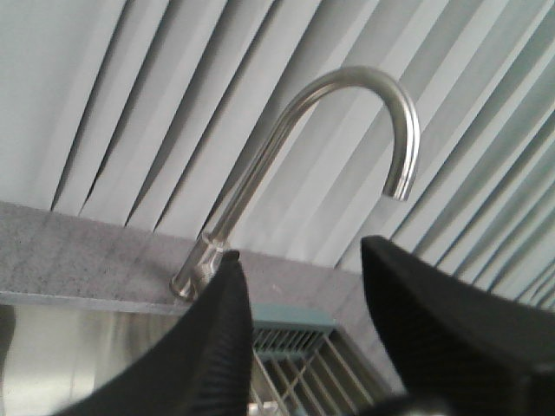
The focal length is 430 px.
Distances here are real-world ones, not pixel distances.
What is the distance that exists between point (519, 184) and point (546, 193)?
0.13 metres

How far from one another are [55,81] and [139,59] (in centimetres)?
10.1

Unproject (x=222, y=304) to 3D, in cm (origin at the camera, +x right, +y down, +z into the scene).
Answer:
(-0.9, 2.4, 8.9)

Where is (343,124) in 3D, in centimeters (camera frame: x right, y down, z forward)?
(13.4, -10.9, 73.9)

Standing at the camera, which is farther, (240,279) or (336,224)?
(336,224)

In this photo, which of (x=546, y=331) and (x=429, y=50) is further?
(x=429, y=50)

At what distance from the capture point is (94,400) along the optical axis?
0.200ft

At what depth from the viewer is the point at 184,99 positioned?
594mm

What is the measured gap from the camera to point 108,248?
58.1 cm

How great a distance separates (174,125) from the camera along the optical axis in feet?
1.98

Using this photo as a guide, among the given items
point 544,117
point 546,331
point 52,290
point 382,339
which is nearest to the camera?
point 546,331

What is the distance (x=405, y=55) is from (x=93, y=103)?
1.568ft

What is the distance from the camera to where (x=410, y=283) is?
0.08 m

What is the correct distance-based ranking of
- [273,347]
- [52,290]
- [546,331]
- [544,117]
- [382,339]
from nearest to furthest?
[546,331] → [382,339] → [52,290] → [273,347] → [544,117]

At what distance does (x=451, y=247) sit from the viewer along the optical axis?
1002 mm

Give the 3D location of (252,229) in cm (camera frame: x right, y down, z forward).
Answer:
(-2.5, 7.9, 81.1)

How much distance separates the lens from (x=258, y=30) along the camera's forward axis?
58.2 cm

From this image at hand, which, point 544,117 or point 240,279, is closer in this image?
point 240,279

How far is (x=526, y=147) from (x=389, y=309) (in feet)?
3.24

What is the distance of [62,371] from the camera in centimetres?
48.5

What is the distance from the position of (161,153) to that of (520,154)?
0.76 m

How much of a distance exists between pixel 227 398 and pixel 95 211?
0.58 metres

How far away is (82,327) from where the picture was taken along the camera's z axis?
49.4 cm
